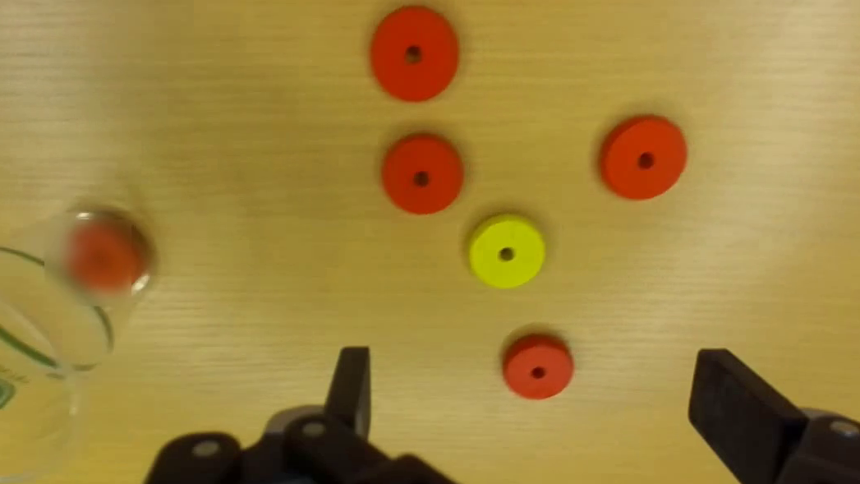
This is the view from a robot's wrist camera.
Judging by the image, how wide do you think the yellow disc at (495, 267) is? It's about 1.4 inches across.
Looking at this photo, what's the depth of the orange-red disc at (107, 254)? Depth: 11.2 inches.
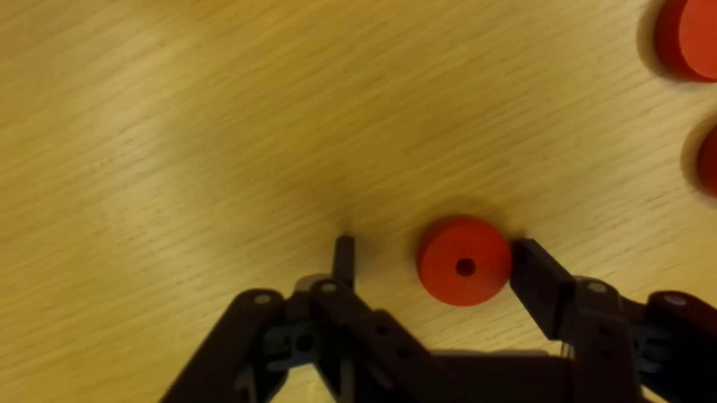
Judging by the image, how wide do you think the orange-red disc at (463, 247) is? It's about 1.4 inches across.
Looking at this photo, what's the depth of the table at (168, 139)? Depth: 6.0 inches.
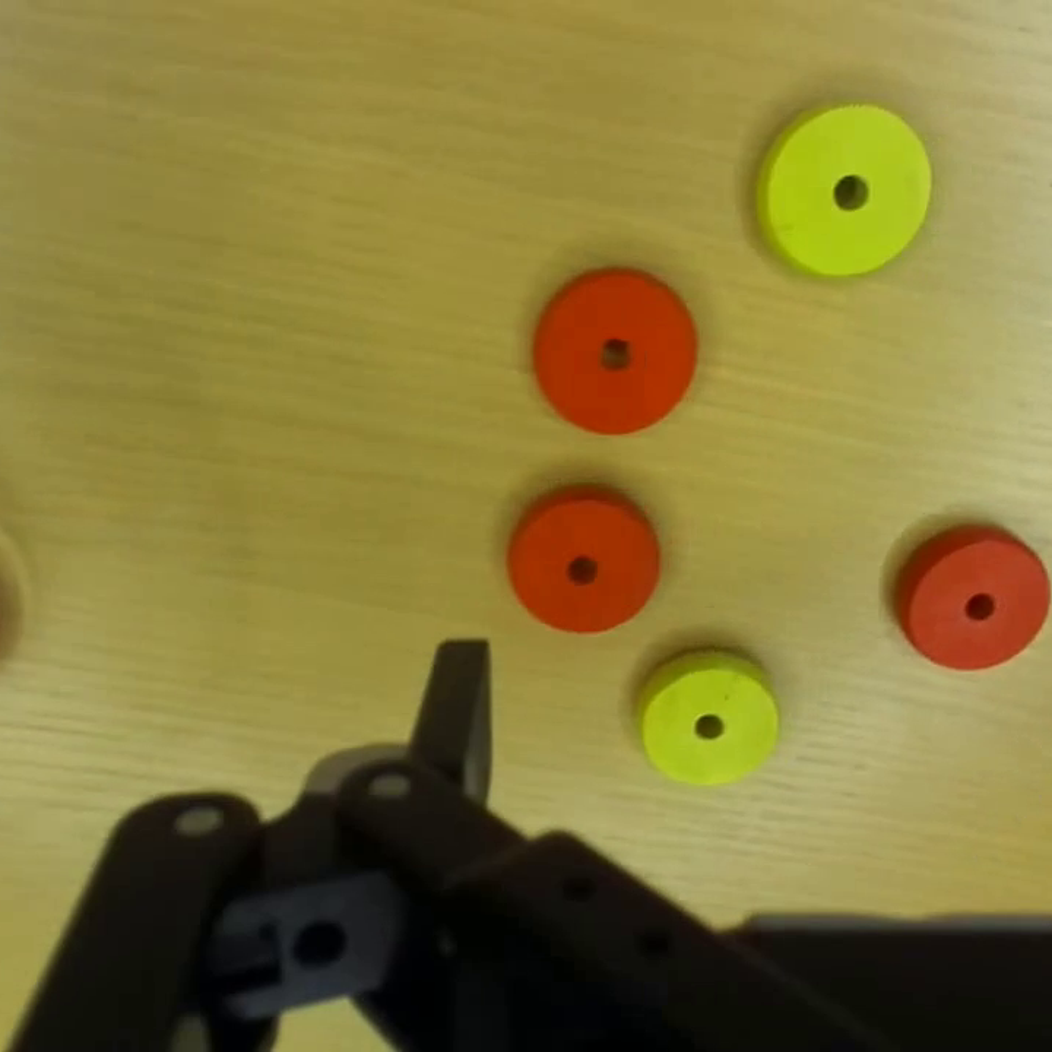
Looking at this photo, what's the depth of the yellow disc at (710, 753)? Depth: 11.0 inches.
